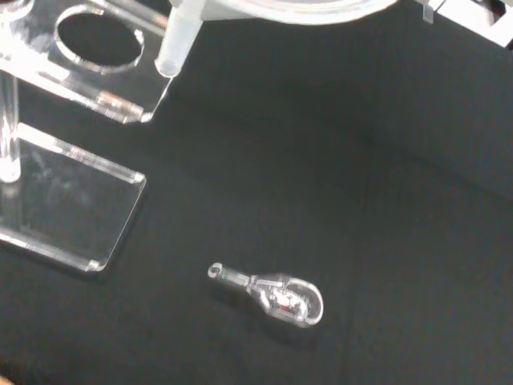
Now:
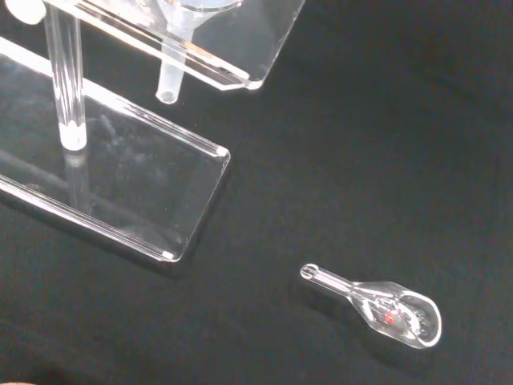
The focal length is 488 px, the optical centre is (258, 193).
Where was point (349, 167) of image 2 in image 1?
[247, 187]
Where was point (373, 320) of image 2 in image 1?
[269, 307]
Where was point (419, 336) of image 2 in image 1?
[306, 316]
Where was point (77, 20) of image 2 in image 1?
[15, 78]
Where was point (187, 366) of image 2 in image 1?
[113, 353]
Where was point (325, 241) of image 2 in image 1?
[228, 247]
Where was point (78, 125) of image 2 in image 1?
[13, 160]
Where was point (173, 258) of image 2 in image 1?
[98, 268]
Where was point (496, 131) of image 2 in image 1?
[364, 155]
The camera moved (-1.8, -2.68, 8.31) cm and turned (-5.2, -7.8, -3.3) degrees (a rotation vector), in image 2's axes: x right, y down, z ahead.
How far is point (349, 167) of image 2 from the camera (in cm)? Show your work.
In image 1: (247, 187)
Lens distortion: small
Without the rotation = (247, 187) rotated by (5.2, 7.8, 3.3) degrees = (315, 144)
Shift in x = 315 − 349 = -34 px
Pixels from centre = 315 − 258 = 57 px
Depth = (focal length × move right − pixels from centre × move ahead) / shift = (488 × (-1.8) − 57 × 8.31) / (-34) = (-878.4 − 473.67) / (-34) = -1352.07 / (-34) = 39.8 cm
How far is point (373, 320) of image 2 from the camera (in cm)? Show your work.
In image 1: (269, 307)
Lens distortion: small
Without the rotation = (269, 307) rotated by (5.2, 7.8, 3.3) degrees = (330, 264)
Shift in y = 264 − 320 = -56 px
Pixels from centre = 264 − 193 = 71 px
Depth = (focal length × move down − pixels from centre × move ahead) / shift = (488 × (-2.68) − 71 × 8.31) / (-56) = (-1307.84 − 590.01) / (-56) = -1897.85 / (-56) = 33.9 cm
